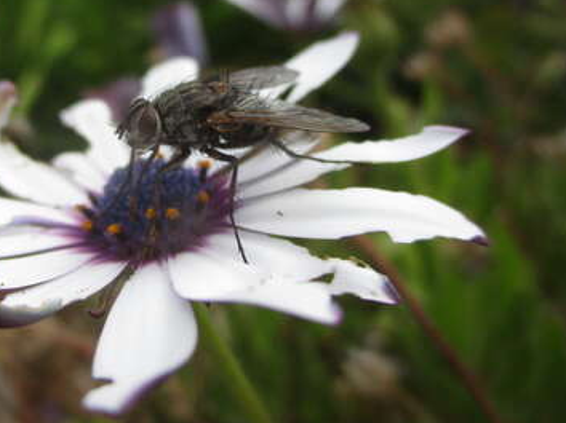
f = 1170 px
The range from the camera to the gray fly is 56 millimeters.
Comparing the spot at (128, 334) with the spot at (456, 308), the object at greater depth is the spot at (456, 308).
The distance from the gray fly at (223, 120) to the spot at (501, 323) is 29 millimeters.
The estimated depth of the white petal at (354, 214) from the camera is 54 millimeters.
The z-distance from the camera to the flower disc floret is 60 millimeters.
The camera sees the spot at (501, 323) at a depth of 74 millimeters.
